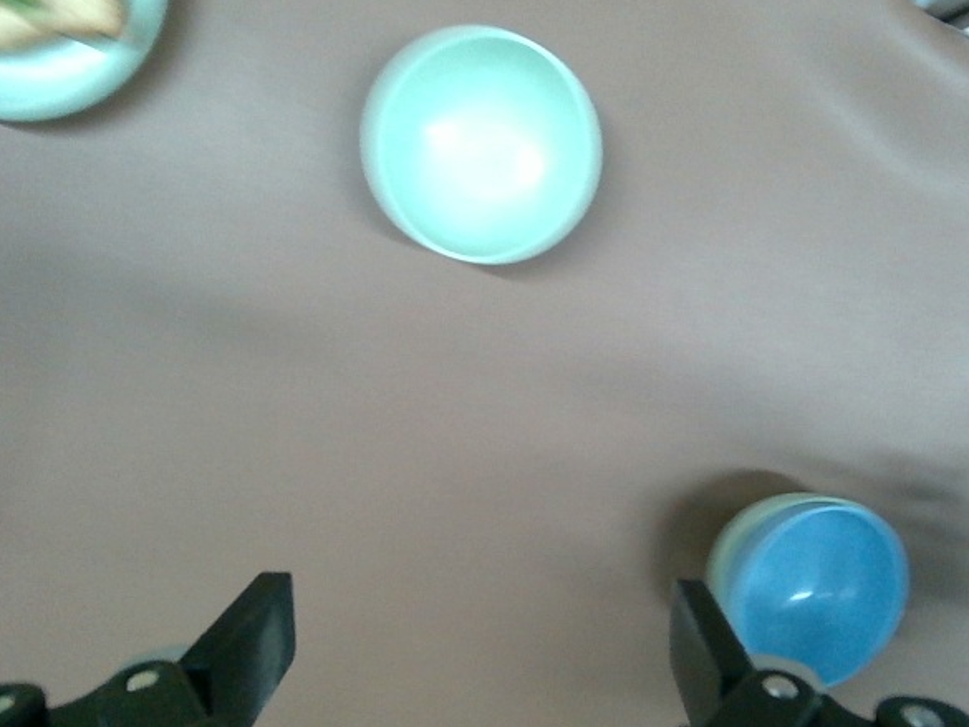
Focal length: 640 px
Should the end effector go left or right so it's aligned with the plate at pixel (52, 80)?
left

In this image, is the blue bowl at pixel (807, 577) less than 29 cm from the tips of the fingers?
no

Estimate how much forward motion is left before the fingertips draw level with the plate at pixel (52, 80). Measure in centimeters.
24.5 cm

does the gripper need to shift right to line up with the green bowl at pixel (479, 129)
no

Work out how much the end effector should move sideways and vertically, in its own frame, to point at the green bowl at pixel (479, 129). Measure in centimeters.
left 1.9 cm; up 19.6 cm

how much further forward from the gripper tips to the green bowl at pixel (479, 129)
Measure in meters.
0.272 m

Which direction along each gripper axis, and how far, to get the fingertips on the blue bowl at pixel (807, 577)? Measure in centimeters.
right 21.9 cm; down 11.7 cm; forward 29.8 cm

